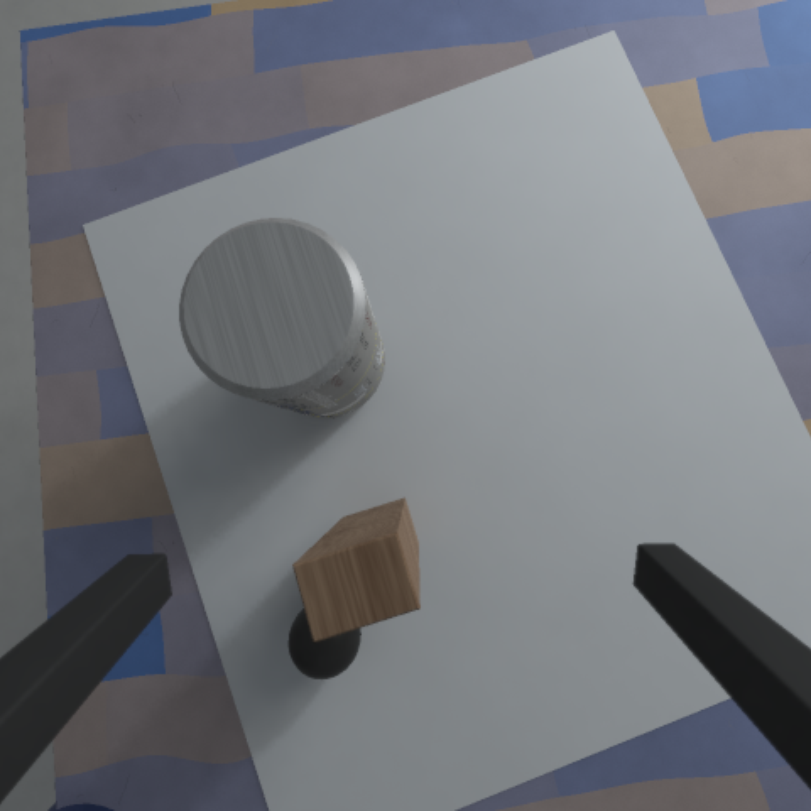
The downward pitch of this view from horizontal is 84°.
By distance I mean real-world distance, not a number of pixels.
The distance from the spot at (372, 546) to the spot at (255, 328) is 9 centimetres.
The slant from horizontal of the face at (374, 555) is 0°.
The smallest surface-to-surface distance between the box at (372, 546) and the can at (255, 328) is 6 centimetres.
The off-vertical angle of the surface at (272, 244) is 90°.
